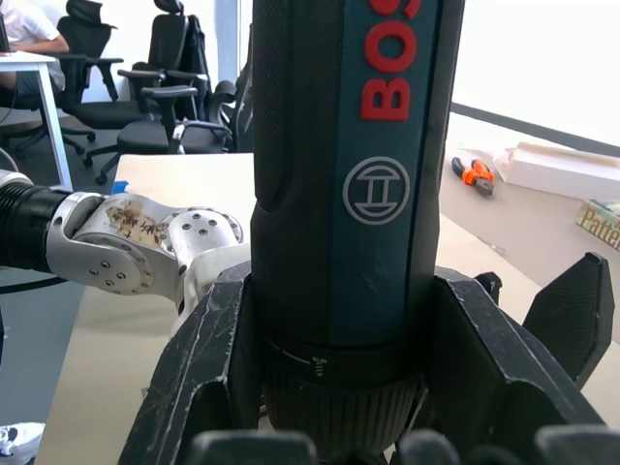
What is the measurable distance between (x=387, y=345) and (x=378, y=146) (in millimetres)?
38

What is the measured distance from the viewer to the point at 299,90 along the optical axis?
0.197 feet

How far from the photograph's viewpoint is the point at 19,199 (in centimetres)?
24.0

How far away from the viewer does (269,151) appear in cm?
6.5

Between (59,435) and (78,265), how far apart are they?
9.7 cm

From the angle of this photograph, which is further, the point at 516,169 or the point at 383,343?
the point at 516,169

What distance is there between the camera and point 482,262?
40.2cm

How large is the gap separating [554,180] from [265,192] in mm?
670

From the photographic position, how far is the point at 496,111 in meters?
1.01

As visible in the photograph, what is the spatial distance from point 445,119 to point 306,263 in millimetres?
34

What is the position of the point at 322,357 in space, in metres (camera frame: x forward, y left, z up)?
(0.072, -0.002, -0.025)

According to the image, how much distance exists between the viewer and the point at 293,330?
73 mm

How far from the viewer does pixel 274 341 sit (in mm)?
77

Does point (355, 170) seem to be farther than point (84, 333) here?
No

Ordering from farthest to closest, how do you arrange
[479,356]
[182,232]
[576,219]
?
[576,219] → [182,232] → [479,356]

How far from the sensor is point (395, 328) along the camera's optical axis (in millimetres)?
73

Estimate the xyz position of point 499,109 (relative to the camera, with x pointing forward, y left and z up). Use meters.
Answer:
(0.999, -0.498, 0.313)

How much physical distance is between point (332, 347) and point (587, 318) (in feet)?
0.38

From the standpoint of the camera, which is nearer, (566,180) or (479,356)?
(479,356)

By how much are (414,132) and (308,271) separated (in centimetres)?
3.0

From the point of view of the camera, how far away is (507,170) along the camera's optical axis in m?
0.63

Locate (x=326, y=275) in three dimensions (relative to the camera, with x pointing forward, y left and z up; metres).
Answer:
(0.067, -0.003, -0.008)

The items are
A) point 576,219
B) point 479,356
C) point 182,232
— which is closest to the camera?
point 479,356
